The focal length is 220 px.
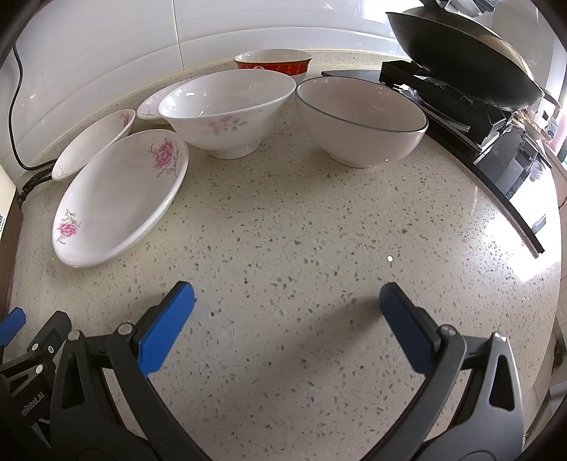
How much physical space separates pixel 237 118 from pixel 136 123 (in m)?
0.231

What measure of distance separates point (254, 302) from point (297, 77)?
0.270 m

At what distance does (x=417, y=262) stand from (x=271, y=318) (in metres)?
0.107

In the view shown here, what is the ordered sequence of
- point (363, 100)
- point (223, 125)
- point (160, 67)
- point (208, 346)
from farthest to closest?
point (160, 67) → point (363, 100) → point (223, 125) → point (208, 346)

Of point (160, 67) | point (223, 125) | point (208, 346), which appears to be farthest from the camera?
point (160, 67)

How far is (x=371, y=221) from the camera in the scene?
150mm

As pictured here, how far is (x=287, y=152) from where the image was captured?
0.194 m

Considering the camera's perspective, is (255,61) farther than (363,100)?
Yes

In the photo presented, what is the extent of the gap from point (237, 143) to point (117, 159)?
15.0cm

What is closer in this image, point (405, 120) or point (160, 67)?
point (405, 120)

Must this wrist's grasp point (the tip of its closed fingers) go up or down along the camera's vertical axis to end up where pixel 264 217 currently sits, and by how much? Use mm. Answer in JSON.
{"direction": "up", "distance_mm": 43}

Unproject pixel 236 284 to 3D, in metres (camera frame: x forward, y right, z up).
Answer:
(0.133, -0.031, -0.037)

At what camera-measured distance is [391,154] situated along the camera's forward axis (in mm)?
141

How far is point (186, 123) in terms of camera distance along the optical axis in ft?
0.433

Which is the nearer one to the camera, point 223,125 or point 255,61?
point 223,125

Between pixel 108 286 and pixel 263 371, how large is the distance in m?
0.138

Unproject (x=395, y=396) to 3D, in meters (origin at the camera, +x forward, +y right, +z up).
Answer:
(0.081, 0.061, -0.094)

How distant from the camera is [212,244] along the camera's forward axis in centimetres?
14.9

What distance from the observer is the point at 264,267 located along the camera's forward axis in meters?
0.139

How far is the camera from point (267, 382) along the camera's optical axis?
0.317ft

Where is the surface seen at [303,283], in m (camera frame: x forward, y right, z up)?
(0.132, 0.011, -0.035)

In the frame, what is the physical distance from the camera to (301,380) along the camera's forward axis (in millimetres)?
97

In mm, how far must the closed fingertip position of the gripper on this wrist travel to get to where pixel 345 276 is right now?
37

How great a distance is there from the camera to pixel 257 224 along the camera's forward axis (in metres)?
0.152

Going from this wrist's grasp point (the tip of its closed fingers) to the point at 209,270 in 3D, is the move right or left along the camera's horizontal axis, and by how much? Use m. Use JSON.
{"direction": "left", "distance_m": 0.052}

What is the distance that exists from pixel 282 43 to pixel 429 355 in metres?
0.493

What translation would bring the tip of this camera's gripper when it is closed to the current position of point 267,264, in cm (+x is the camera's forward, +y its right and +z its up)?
(1.0, -1.3, 1.2)
